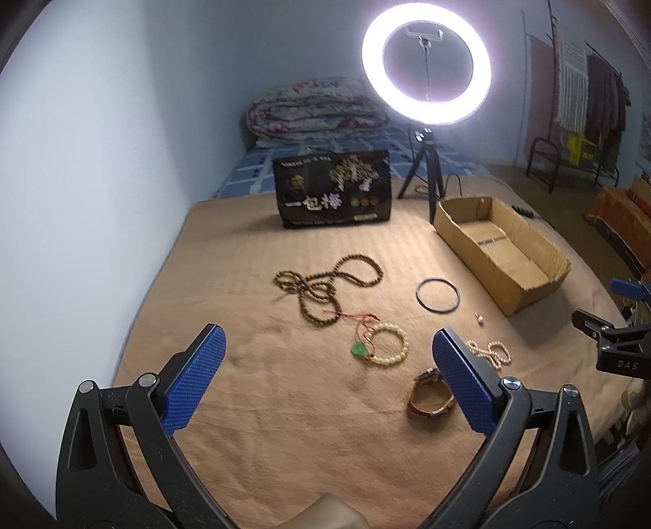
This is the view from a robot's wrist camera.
Pixel (298, 132) sits 113 cm from the camera.
The distance from pixel (340, 42) to pixel (298, 132) is 73 cm.
Going straight from pixel (188, 436) to pixel (427, 414) covers 28 cm.
